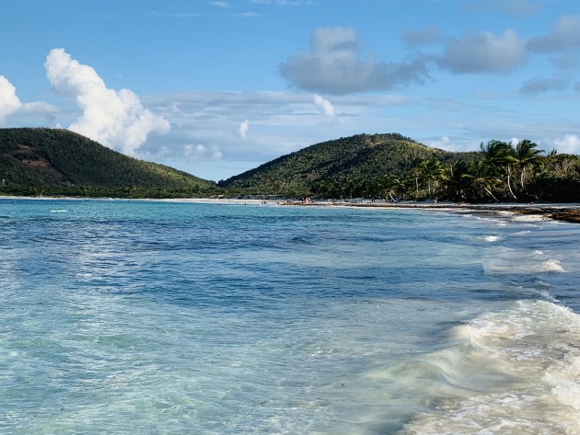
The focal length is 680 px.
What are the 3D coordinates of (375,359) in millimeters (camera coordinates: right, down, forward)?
(1328, 2284, 11207)

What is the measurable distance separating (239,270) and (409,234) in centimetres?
2745

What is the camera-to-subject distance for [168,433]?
286 inches

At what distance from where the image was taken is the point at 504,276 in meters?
23.7

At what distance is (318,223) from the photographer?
74196 mm

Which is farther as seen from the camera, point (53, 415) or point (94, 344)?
point (94, 344)

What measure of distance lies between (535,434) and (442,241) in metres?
36.6

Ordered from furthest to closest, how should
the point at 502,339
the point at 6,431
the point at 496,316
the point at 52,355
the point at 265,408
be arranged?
the point at 496,316 → the point at 502,339 → the point at 52,355 → the point at 265,408 → the point at 6,431

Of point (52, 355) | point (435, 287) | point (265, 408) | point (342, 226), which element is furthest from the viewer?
point (342, 226)

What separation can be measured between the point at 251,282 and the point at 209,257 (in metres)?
9.69

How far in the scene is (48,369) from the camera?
9.74m

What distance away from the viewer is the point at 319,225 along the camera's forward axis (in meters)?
67.3

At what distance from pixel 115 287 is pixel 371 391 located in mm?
12077

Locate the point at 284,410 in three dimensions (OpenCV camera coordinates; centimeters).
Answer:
(-8, 234, 829)

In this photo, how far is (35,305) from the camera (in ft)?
50.9

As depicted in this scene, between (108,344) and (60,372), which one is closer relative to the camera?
(60,372)

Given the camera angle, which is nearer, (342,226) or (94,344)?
(94,344)

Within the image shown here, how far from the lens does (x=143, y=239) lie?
145ft

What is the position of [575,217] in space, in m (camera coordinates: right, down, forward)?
(25.36, 0.06, 65.51)

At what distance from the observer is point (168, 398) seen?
853cm

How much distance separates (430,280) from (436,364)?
12214 mm

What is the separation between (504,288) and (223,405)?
45.3 feet

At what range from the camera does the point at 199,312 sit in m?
15.6
